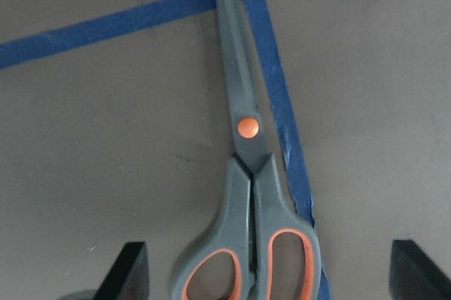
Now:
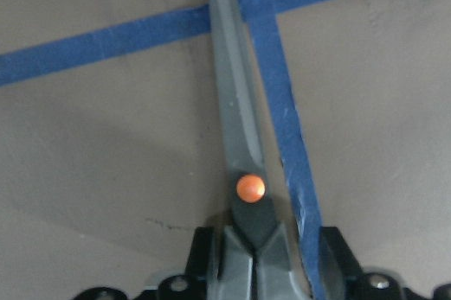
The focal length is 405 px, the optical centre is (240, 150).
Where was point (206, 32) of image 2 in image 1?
[212, 8]
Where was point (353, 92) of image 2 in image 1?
[325, 53]
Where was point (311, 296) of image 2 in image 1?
[295, 212]
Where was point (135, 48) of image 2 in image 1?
[159, 22]
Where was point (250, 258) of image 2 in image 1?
[249, 180]
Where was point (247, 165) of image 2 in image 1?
[245, 110]
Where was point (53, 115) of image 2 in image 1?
[98, 74]
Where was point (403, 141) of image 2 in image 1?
[364, 90]
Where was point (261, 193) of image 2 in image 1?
[256, 131]
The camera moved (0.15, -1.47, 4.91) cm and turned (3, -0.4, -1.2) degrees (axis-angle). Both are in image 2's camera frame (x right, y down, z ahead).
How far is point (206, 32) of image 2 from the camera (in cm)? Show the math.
Match in image 1: (212, 8)
Lens distortion: small
Without the rotation = (212, 8) rotated by (-3, 0.4, 1.2) degrees = (218, 31)
Shift in x = 218 - 206 = 12 px
Pixels from centre = 218 - 240 = -22 px
Depth = (focal length · move right - pixels from centre · move ahead) / shift = (405 · 0.15 - (-22) · 4.91) / 12 = (60.75 - (-108.02)) / 12 = 168.77 / 12 = 14.1 cm
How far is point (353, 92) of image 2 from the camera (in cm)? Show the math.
Match in image 1: (325, 53)
Lens distortion: small
Without the rotation = (325, 53) rotated by (-3, 0.4, 1.2) degrees = (329, 77)
Shift in x = 329 - 353 = -24 px
Pixels from centre = 329 - 240 = 89 px
Depth = (focal length · move right - pixels from centre · move ahead) / shift = (405 · 0.15 - 89 · 4.91) / (-24) = (60.75 - 436.99) / (-24) = -376.24 / (-24) = 15.7 cm
